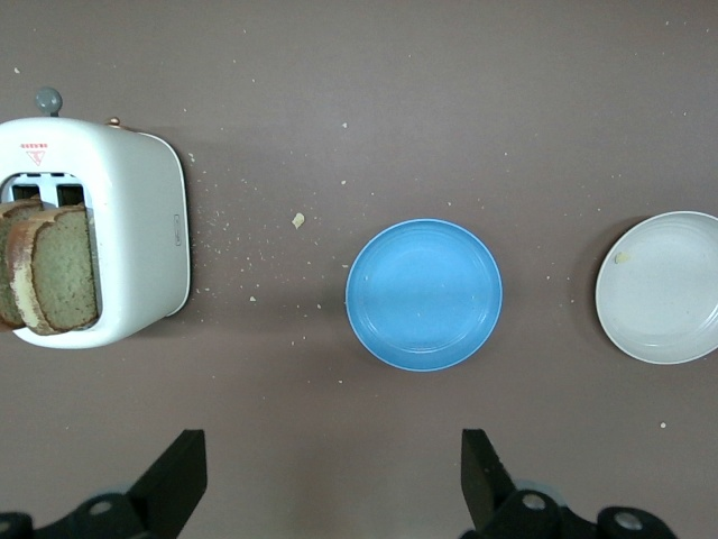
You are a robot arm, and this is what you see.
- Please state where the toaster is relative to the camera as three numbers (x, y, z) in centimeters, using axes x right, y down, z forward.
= (-23.6, -10.0, 40.3)
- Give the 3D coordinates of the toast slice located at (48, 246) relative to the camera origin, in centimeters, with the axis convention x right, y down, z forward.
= (-26.1, -2.3, 35.8)
